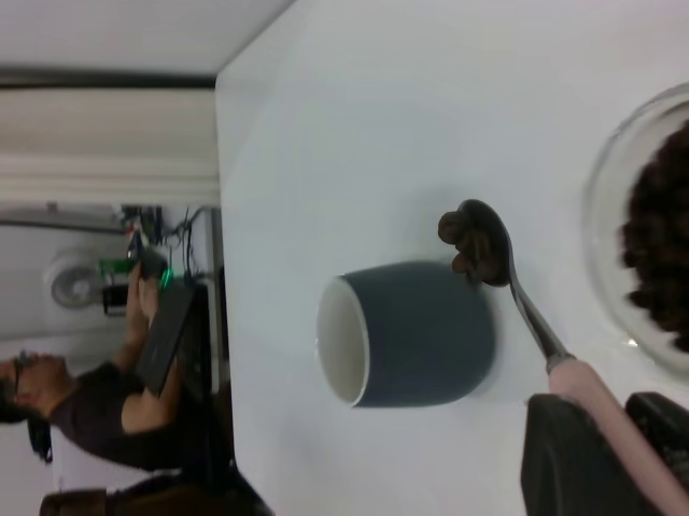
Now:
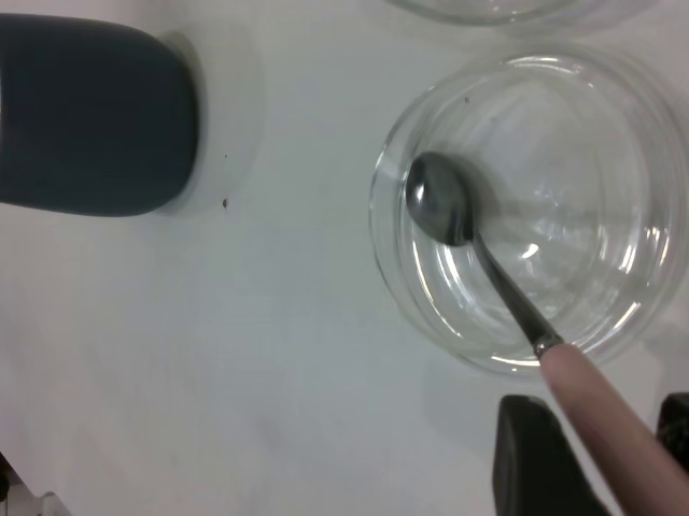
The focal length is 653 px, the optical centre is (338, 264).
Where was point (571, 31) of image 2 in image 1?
out of view
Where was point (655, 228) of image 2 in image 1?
out of view
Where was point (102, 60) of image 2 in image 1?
[424, 301]
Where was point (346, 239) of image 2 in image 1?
hidden
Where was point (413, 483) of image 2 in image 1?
out of view
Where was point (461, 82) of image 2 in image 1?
out of view
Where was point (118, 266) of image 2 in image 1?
[416, 423]
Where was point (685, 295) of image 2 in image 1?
out of view
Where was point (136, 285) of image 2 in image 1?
[435, 443]
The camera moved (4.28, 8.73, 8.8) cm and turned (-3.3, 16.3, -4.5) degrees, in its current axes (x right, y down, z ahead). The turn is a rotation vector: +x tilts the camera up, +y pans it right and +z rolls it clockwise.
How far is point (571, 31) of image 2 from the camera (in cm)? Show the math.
Same point in image 1: out of view, so can't triangulate
Estimated depth ≈ 17.4 cm
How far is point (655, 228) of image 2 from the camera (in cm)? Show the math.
Same point in image 1: out of view, so can't triangulate
Estimated depth ≈ 15.9 cm
